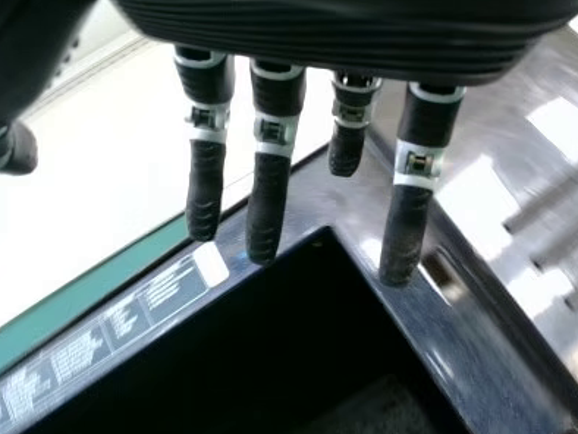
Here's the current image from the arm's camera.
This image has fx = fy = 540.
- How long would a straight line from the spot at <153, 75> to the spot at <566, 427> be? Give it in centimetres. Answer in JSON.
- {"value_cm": 86.9}
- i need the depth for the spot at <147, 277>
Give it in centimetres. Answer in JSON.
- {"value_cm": 25.1}
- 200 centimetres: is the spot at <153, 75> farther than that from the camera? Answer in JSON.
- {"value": false}
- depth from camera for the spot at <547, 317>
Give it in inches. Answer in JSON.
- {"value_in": 6.7}
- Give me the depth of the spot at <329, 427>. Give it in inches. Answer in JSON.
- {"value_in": 19.9}
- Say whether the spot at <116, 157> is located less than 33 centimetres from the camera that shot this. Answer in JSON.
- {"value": false}
